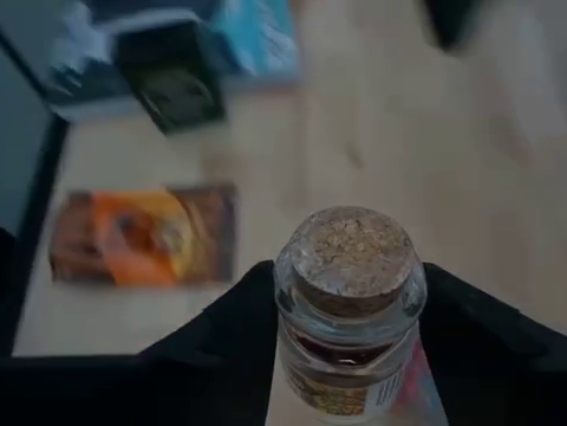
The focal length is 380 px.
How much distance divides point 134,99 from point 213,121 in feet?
0.24

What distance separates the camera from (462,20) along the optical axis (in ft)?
0.53

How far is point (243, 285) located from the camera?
0.295ft

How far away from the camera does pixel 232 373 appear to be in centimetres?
6.1

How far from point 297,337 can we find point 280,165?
220 mm

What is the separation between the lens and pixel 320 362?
0.10m

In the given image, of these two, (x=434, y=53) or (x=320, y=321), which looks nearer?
(x=320, y=321)

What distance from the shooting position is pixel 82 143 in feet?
1.09

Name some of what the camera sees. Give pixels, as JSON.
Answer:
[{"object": "small glass jar", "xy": [346, 310]}]

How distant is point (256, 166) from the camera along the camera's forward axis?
0.31 metres

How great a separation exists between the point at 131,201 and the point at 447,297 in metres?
0.25

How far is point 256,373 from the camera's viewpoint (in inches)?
3.00

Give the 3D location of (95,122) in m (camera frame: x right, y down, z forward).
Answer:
(-0.162, -0.078, 0.342)

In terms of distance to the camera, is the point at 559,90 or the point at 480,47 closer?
the point at 559,90

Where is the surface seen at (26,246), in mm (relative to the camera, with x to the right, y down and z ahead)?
(-193, 25, 301)

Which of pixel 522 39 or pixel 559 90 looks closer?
pixel 559 90

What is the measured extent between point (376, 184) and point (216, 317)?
237 millimetres

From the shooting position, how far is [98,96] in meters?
0.34
